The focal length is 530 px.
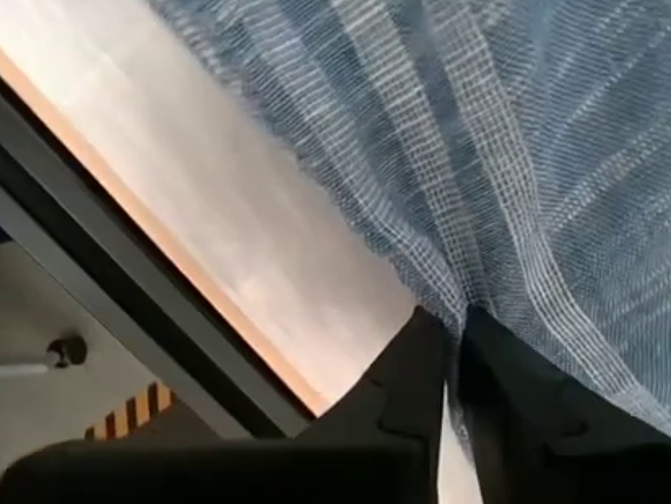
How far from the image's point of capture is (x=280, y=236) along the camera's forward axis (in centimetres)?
10.6

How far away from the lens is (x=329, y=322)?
113 millimetres

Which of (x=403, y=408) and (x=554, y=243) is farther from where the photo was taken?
(x=554, y=243)

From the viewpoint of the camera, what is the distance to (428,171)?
0.316 ft

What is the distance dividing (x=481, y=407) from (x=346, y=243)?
1.56 inches

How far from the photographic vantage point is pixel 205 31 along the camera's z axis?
9.1cm

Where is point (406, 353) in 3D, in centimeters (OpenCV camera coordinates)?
(1.1, 1.6, 8.2)

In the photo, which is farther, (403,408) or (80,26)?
(80,26)

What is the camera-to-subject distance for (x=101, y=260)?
0.114m

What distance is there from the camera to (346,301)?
11.0 cm

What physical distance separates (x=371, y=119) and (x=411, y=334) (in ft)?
0.126

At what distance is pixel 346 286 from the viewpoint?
4.28 inches

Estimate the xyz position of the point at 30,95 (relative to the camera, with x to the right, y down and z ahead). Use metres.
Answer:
(-0.053, -0.028, 0.099)

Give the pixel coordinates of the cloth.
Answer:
(455,353)

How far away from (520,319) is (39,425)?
4.255 ft

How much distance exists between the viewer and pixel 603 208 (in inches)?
3.85

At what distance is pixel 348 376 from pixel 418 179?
47mm
